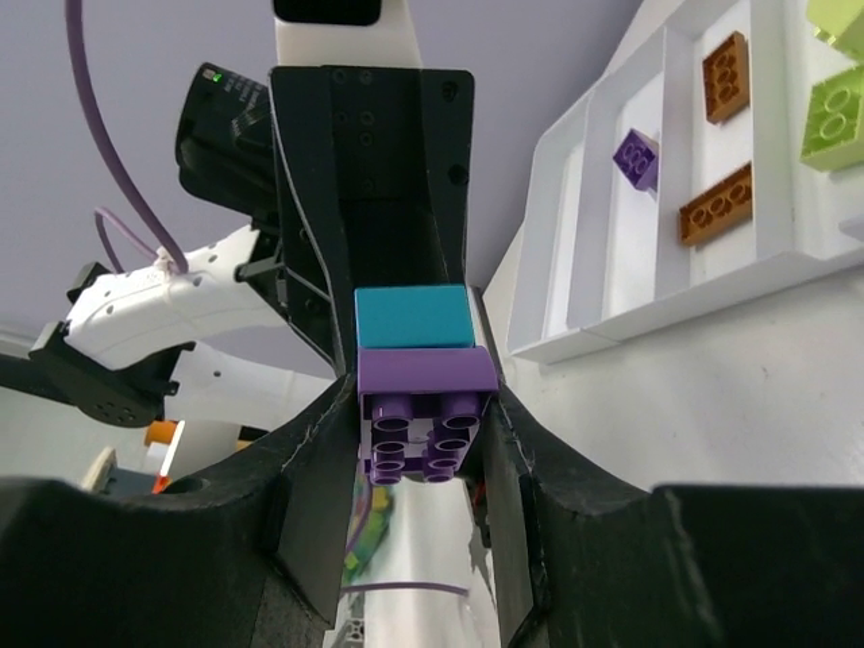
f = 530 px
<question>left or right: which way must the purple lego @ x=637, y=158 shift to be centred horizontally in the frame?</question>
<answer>Left</answer>
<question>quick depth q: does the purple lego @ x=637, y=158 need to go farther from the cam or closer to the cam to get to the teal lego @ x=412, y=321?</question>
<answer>Closer</answer>
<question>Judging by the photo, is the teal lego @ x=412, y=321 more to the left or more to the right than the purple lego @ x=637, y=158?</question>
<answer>Left</answer>
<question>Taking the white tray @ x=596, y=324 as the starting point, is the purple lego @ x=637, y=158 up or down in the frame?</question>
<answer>Up</answer>
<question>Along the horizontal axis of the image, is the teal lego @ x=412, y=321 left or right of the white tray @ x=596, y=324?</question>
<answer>Left</answer>
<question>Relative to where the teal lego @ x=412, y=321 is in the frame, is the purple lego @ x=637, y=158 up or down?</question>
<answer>Up</answer>
